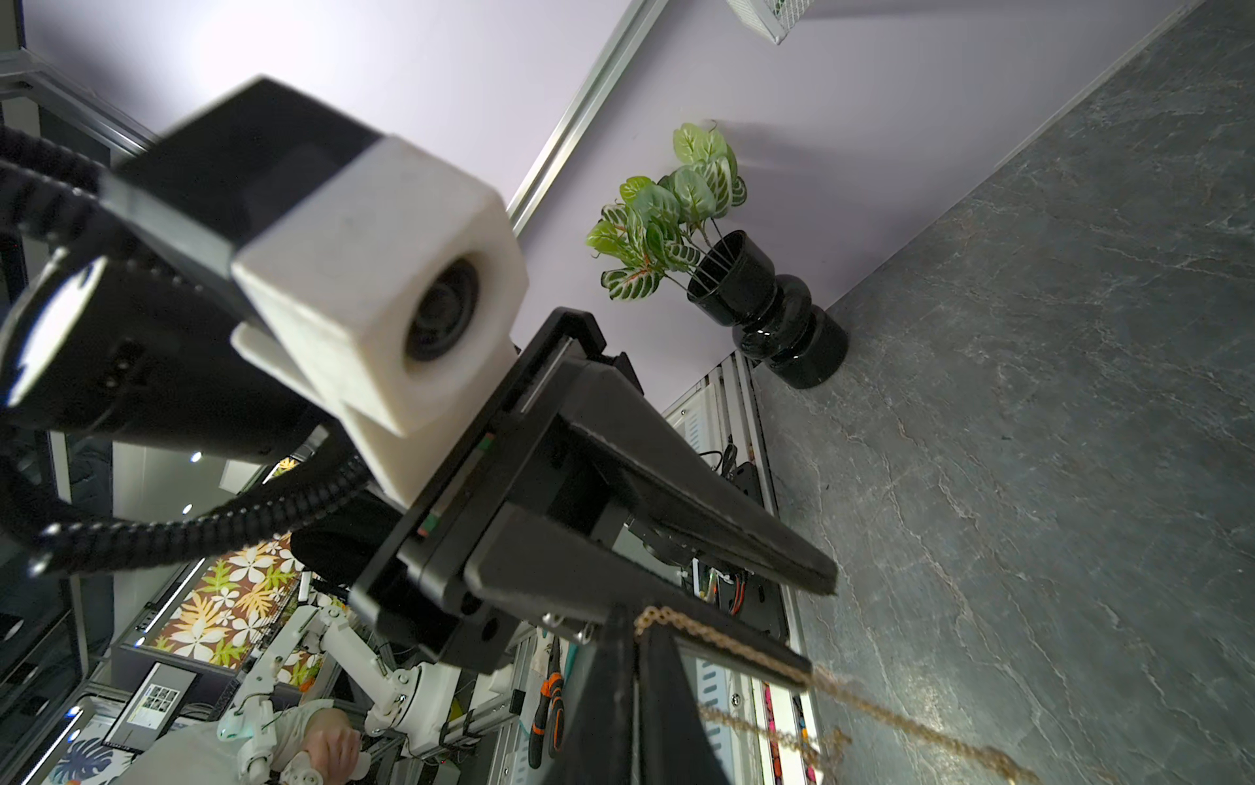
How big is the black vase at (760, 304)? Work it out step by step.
Physical size ≈ 19.4 cm
Opposite edges: (707, 253), (831, 373)
Apparent size = √((831 - 707)² + (373 - 253)²) = 173 px
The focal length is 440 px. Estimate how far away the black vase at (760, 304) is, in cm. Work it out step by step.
Distance from the camera = focal length × physical size / apparent size = 440 × 19.4 / 173 = 49.3 cm
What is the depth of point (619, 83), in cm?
48.4
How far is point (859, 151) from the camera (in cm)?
51.4
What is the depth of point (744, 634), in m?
0.110
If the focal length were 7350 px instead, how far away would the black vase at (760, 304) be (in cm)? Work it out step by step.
Distance from the camera = focal length × physical size / apparent size = 7350 × 19.4 / 173 = 824.2 cm
